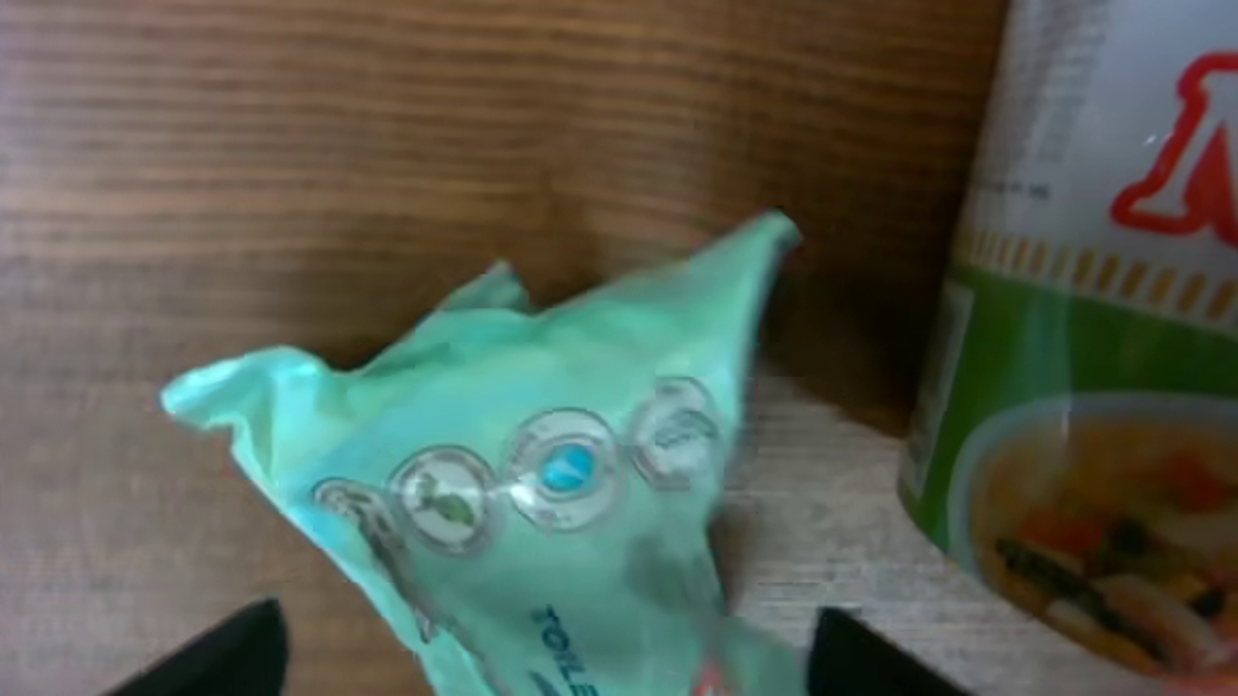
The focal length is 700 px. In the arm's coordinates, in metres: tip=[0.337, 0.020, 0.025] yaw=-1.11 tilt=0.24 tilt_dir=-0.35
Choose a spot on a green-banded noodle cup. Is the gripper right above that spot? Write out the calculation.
Green-banded noodle cup: pixel (1097, 367)
Where the gripper would land: (539, 618)
Error right in the picture ≈ 0.062 m
Error up in the picture ≈ 0.040 m
Picture right, in the arm's axes = (cos(yaw), sin(yaw)) = (cos(-1.11), sin(-1.11)) = (0.445, -0.896)
Picture up, in the arm's axes = (-sin(yaw), cos(yaw)) = (0.896, 0.445)
Move = error right * picture right + error up * picture up = 0.062 * (0.445, -0.896) + 0.040 * (0.896, 0.445) = (0.063, -0.038) m
Goal = tip + move = (0.337, 0.020) + (0.063, -0.038) = (0.400, -0.018) m
Length of the move = sqrt(0.063^2 + (-0.038)^2) = 0.074 m
Lined up (within 0.02 m)? 0.074 >= 0.02, so no
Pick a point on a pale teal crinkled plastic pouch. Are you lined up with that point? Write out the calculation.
Pale teal crinkled plastic pouch: pixel (553, 515)
Where the gripper would land: (539, 618)
Error right in the picture ≈ 0.001 m
Error up in the picture ≈ 0.016 m
Picture right, in the arm's axes = (cos(yaw), sin(yaw)) = (cos(-1.11), sin(-1.11)) = (0.445, -0.896)
Picture up, in the arm's axes = (-sin(yaw), cos(yaw)) = (0.896, 0.445)
Move = error right * picture right + error up * picture up = 0.001 * (0.445, -0.896) + 0.016 * (0.896, 0.445) = (0.015, 0.006) m
Goal = tip + move = (0.337, 0.020) + (0.015, 0.006) = (0.352, 0.026) m
Length of the move = sqrt(0.015^2 + 0.006^2) = 0.016 m
Lined up (within 0.02 m)? 0.016 < 0.02, so yes
